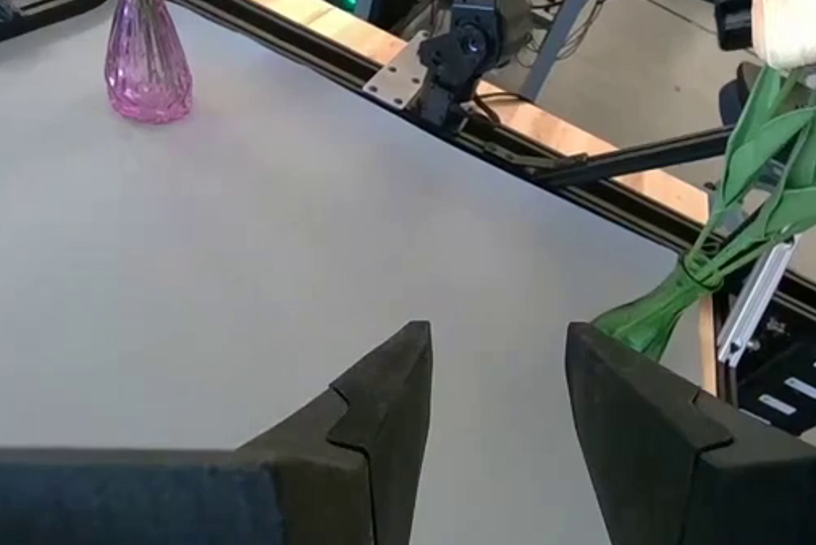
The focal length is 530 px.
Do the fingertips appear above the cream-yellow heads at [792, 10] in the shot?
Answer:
No.
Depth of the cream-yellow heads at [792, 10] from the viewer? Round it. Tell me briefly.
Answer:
About 0.23 m from the camera.
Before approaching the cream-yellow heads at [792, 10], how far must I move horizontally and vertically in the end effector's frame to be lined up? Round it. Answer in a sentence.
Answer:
Move 0.14 m to the right and 0.08 m up.
